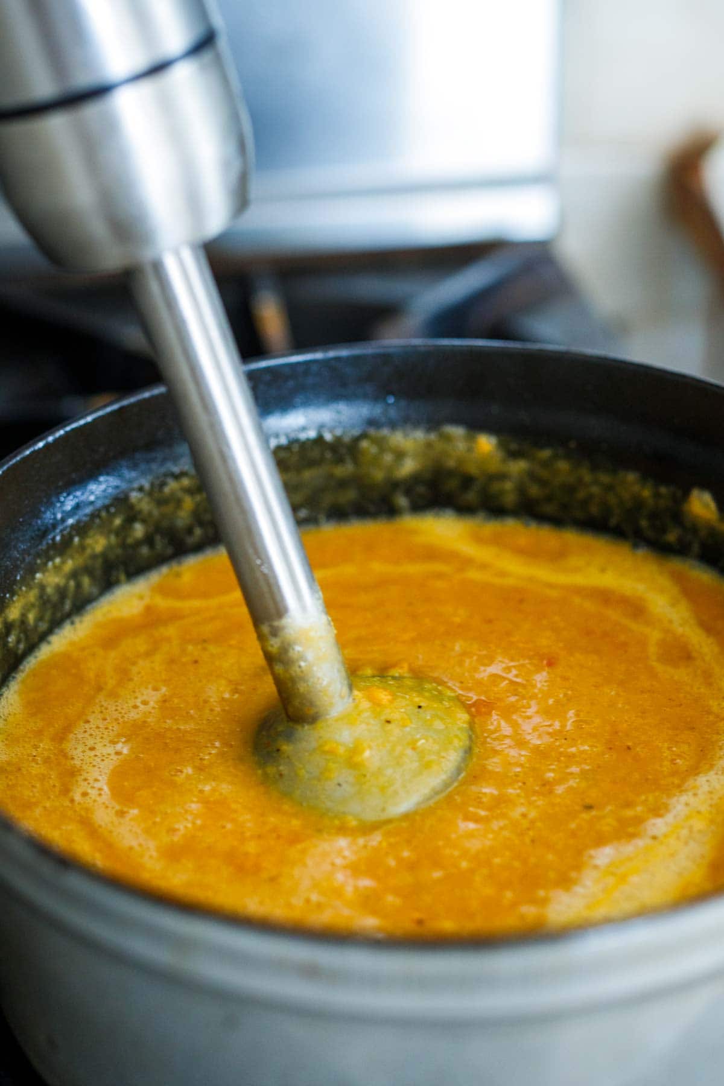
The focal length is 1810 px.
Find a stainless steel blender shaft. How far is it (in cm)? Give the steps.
Position in the image: (241, 480)
Edges: (163, 255), (323, 715)
Apparent span = sqrt((323 - 163)**2 + (715 - 255)**2) = 487 px
Actual span ~ 15.0 cm
Distance from the camera = focal length * actual span / apparent span = 1810 * 15.0 / 487 = 55.7 cm
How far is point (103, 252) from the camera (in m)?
0.498
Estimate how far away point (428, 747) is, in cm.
63.5
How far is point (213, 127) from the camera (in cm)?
50.0
